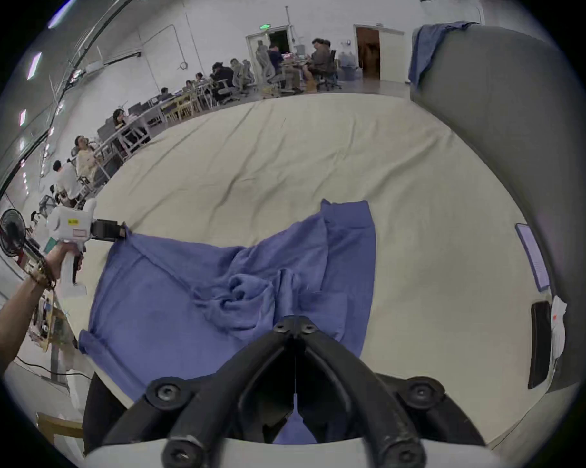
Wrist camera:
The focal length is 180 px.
(1) What's the depth of the surface at (x=425, y=215) in this frame?
Solution: 265 mm
(2) Does the camera see the surface at (x=346, y=272) at a greater distance than the surface at (x=288, y=75)?
Solution: nope
(3) Of the two, the surface at (x=370, y=310) and the surface at (x=249, y=184), which one is farther back?
Solution: the surface at (x=249, y=184)
(4) What distance separates the surface at (x=398, y=163) from the camera?
Solution: 362 mm
